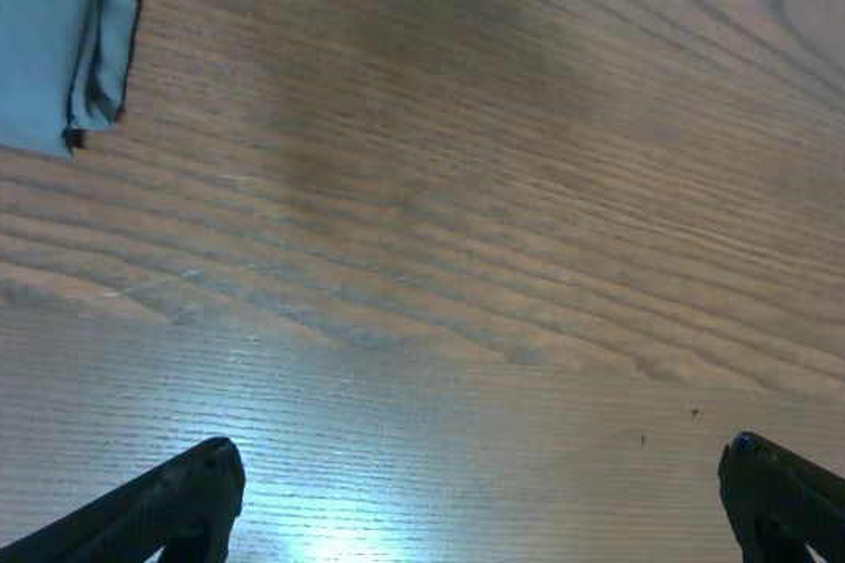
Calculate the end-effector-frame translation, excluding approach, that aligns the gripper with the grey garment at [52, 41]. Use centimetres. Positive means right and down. (-16.7, -7.0)
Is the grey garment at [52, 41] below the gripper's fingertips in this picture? no
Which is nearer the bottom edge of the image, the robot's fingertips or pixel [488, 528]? pixel [488, 528]
